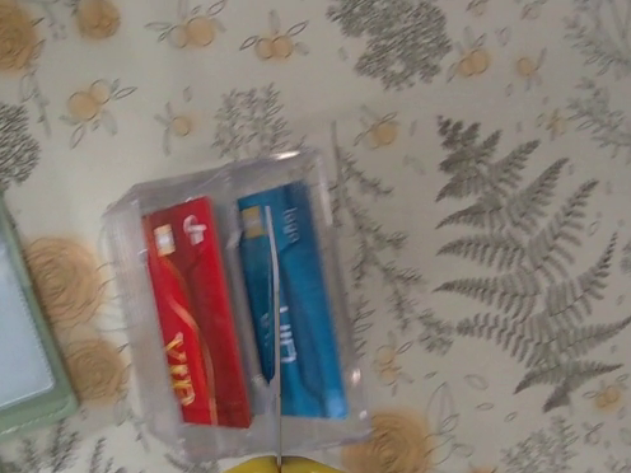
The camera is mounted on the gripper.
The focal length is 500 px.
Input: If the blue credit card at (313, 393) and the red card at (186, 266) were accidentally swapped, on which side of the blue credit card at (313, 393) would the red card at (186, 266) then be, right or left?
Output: right
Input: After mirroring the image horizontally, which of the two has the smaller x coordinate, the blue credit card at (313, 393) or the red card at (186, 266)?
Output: the blue credit card
